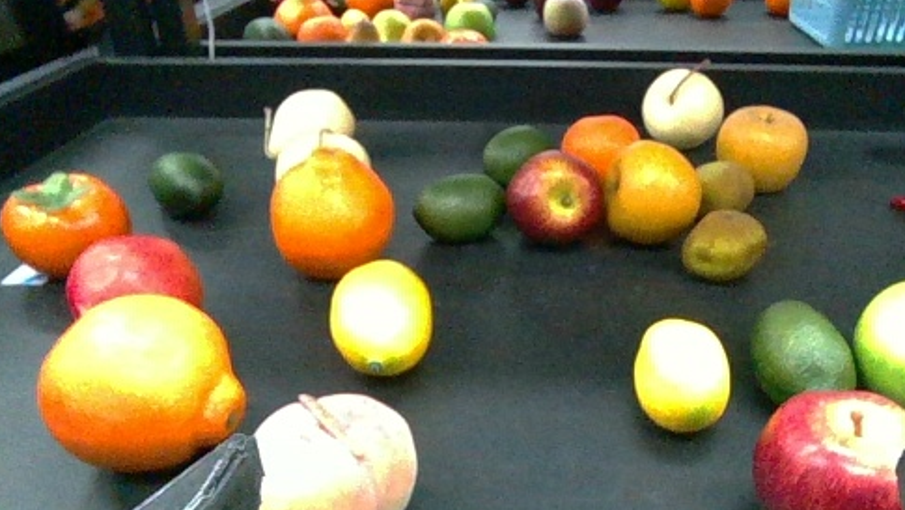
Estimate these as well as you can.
- How much is the width of the lemon? I need it in centimeters.
- Roughly 5.6 centimeters.
- What's the camera depth reading for the dark shelf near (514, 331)? I need it in centimeters.
- Roughly 54.7 centimeters.
